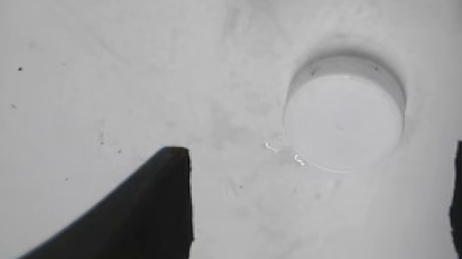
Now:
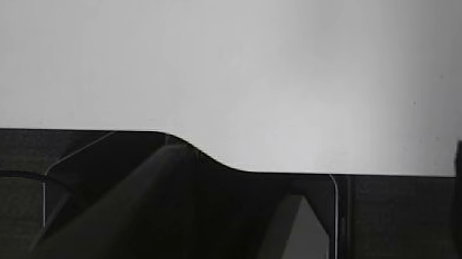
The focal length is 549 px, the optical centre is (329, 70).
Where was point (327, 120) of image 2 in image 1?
out of view
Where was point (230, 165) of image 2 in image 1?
out of view
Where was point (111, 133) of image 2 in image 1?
out of view
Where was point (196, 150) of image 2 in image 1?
out of view
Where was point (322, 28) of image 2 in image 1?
out of view
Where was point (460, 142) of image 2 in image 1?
on the gripper
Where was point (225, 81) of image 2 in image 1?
out of view
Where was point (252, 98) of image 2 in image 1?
out of view
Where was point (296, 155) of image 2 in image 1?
out of view
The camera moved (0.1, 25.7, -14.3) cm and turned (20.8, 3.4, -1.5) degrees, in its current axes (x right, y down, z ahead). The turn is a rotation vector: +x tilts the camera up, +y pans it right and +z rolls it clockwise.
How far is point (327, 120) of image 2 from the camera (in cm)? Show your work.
Same point in image 1: out of view, so can't triangulate
Depth by eye ≈ 33.6 cm
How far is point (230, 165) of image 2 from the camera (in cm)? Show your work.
Same point in image 1: out of view, so can't triangulate
Depth by eye ≈ 34.5 cm
